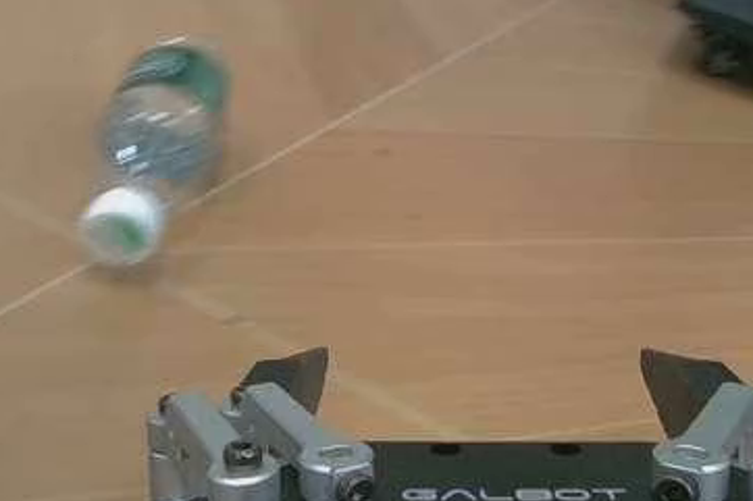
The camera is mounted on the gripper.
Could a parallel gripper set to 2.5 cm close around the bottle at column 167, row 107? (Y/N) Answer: N
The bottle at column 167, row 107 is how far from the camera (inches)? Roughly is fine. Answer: Around 17 in
